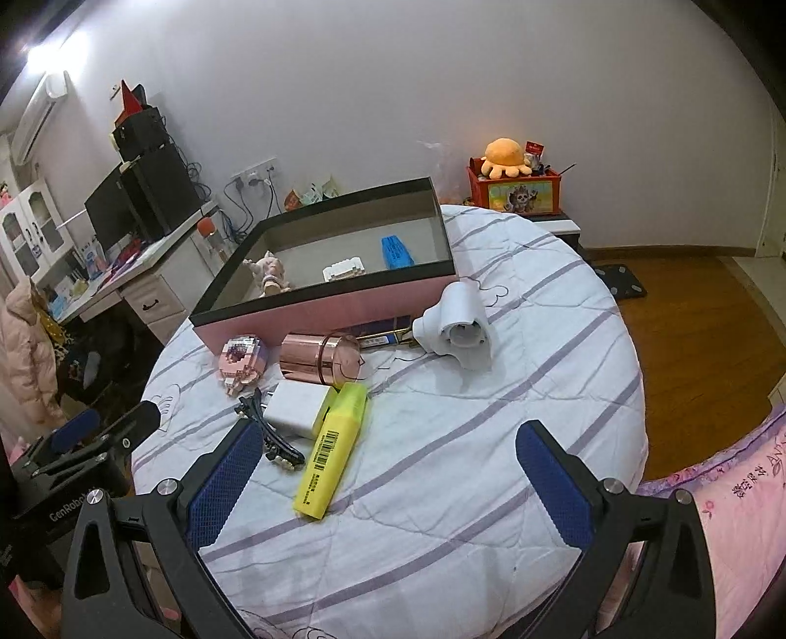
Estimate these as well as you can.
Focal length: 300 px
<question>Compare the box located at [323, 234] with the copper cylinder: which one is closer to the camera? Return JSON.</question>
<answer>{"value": "copper cylinder"}</answer>
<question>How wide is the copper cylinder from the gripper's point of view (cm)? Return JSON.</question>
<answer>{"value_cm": 3.6}</answer>
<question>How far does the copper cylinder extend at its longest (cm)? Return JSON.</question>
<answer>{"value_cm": 6.7}</answer>
